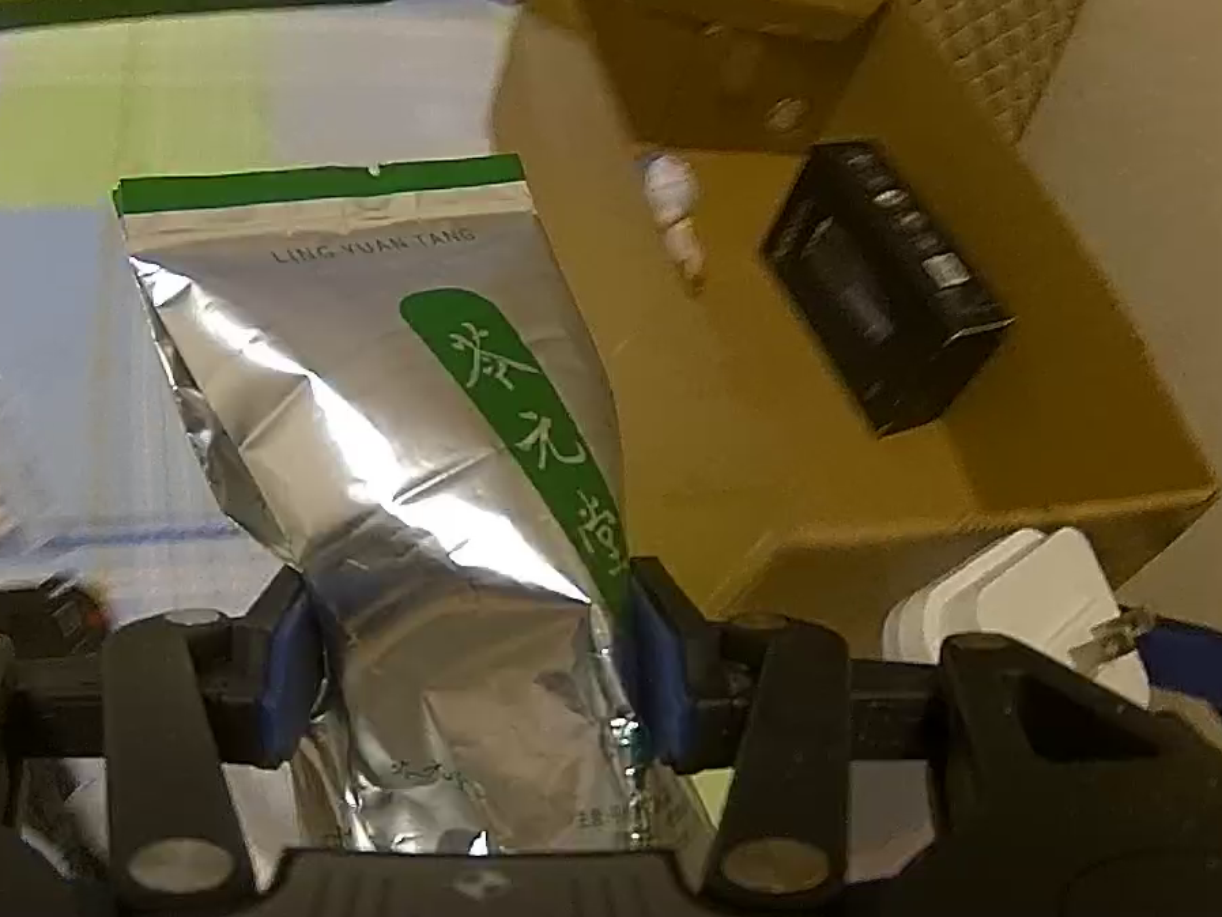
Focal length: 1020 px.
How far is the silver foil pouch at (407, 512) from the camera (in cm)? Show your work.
Real span ≈ 5.0 cm
Edges: (275, 553), (617, 448)
Span in the image = √((617 - 275)² + (553 - 448)²) = 358 px
Depth = focal length × real span / span in the image = 1020 × 5.0 / 358 = 14.2 cm
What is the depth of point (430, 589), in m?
0.129
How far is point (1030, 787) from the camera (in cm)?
6.3
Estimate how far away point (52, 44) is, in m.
0.524
